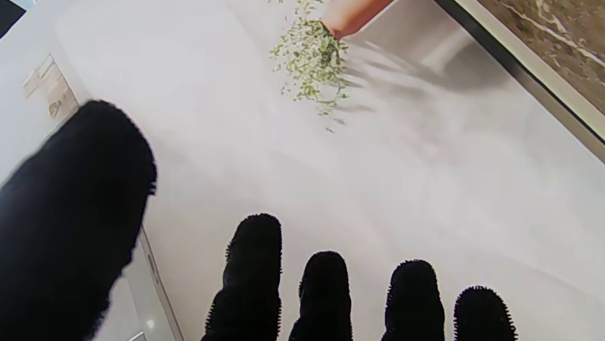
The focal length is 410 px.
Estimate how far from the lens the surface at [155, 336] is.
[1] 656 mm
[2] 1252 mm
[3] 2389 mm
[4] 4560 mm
1
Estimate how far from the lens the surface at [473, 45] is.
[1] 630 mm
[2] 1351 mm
1
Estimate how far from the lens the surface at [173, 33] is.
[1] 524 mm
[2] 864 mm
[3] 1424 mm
2
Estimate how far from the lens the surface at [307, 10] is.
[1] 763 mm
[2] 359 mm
1
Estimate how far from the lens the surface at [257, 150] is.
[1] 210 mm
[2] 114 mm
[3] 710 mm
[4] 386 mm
3
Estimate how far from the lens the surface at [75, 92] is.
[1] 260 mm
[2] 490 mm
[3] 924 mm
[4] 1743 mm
3
